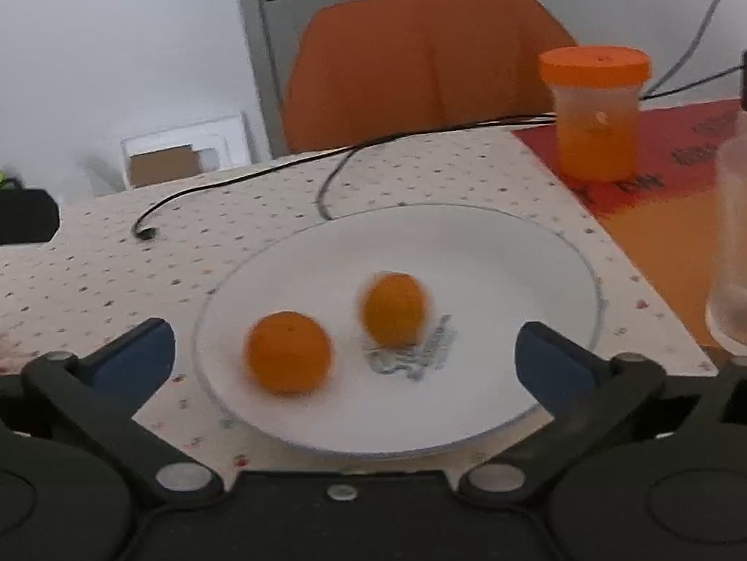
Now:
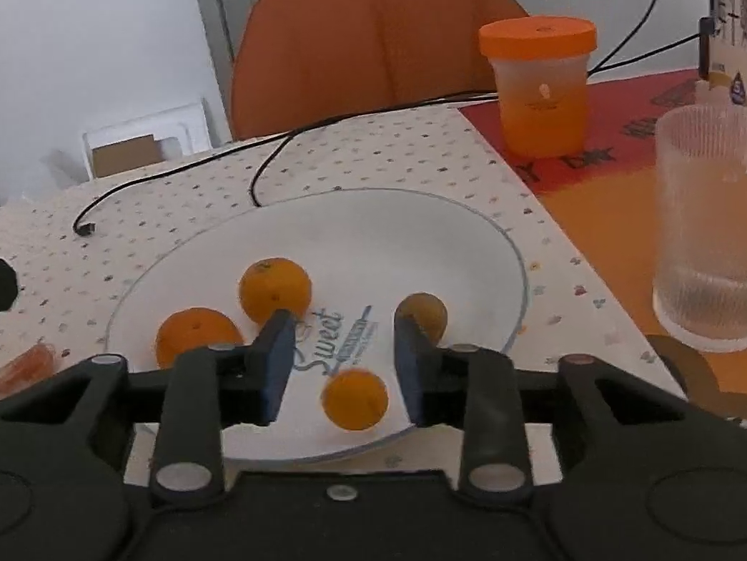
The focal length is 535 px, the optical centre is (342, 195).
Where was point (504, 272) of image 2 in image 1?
[578, 285]
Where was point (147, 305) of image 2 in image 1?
[231, 309]
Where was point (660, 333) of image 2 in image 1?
[713, 345]
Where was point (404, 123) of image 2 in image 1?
[461, 143]
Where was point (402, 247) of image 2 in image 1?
[475, 261]
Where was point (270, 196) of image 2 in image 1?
[338, 209]
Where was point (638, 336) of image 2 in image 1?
[695, 347]
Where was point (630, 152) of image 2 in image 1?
[677, 178]
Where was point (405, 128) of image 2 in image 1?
[462, 148]
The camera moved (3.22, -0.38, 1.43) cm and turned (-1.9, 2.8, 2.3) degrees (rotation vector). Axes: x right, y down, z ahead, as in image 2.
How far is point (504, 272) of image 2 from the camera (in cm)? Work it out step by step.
Match in image 1: (578, 285)
Lens distortion: too large to triangulate
Depth ≈ 23.7 cm
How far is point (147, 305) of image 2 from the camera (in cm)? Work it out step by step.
Match in image 1: (231, 309)
Lens distortion: too large to triangulate
Depth ≈ 26.9 cm
